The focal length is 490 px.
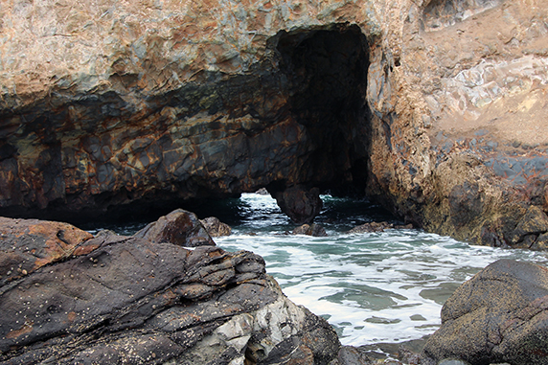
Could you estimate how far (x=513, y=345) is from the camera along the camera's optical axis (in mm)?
2977

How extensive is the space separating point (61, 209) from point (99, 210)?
83 centimetres

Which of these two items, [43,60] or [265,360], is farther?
[43,60]

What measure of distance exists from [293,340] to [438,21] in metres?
9.55

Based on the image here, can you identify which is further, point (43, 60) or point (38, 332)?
point (43, 60)

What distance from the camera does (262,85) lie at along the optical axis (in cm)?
1131

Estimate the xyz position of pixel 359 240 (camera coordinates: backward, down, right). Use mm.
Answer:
(-9637, 1154, 1694)

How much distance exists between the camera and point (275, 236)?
427 inches

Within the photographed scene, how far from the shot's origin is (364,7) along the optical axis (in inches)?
401

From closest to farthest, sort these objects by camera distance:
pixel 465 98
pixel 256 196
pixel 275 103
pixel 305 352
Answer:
pixel 305 352 → pixel 465 98 → pixel 275 103 → pixel 256 196

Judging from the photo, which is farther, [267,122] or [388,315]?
[267,122]

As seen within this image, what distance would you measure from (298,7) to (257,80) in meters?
1.79

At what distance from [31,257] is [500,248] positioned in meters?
7.31

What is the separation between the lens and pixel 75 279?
2.19 m

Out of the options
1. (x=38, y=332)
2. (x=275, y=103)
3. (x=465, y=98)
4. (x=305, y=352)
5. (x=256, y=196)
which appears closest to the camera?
(x=38, y=332)

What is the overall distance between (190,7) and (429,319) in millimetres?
8321

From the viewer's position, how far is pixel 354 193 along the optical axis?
671 inches

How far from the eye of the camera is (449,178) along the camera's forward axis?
8.95 meters

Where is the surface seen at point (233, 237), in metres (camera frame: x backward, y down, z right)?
(-10.94, 1.21, -0.89)

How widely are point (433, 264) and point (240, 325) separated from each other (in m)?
5.14

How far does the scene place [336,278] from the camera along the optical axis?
20.8 ft

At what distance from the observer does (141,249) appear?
7.89 feet

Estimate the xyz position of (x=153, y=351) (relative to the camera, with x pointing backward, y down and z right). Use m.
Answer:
(-2.11, 0.72, -0.52)
